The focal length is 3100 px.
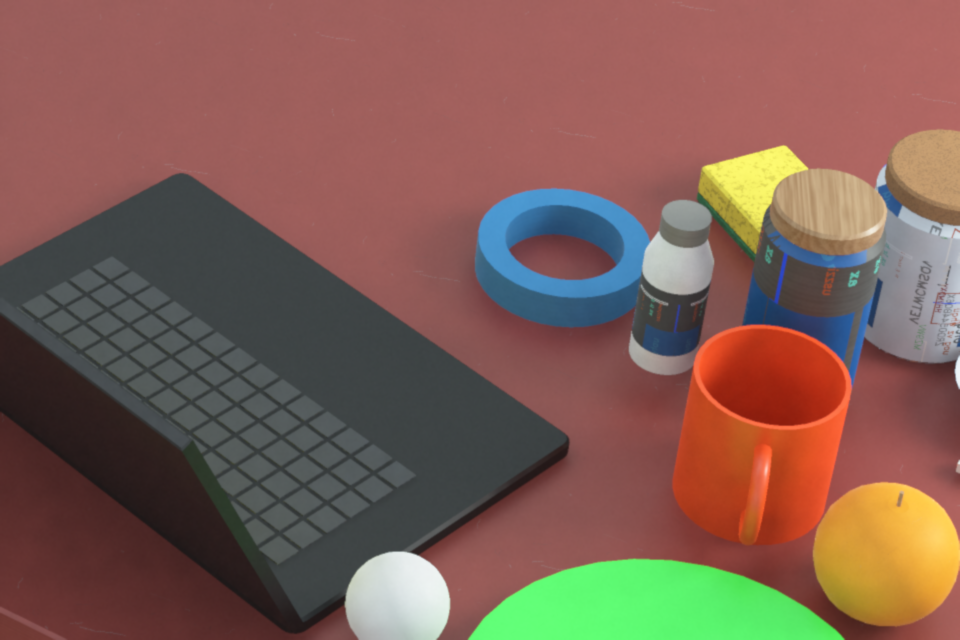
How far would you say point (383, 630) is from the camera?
5.471 ft

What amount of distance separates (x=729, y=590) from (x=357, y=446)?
0.235 metres

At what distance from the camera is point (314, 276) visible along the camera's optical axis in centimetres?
192.8

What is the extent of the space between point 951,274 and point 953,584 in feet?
0.755

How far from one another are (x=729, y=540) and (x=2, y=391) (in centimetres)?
42.7

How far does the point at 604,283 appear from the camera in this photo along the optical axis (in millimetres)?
1931

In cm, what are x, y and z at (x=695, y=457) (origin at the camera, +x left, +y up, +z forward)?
(-12.4, -7.9, 178.4)

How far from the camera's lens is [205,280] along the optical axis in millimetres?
1914

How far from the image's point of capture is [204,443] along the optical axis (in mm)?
1801

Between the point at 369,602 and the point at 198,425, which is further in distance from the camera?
the point at 198,425

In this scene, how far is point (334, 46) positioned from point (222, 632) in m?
0.569

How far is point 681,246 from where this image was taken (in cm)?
185.0

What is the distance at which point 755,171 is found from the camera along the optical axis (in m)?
2.030

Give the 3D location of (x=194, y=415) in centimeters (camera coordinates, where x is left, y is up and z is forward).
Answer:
(16.7, -5.6, 181.7)

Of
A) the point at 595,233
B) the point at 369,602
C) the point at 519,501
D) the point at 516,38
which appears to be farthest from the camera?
the point at 516,38

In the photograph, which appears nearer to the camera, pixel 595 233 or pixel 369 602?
pixel 369 602

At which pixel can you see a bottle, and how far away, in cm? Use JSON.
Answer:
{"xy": [673, 290], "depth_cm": 186.4}

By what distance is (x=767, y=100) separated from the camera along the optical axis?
214.1 centimetres
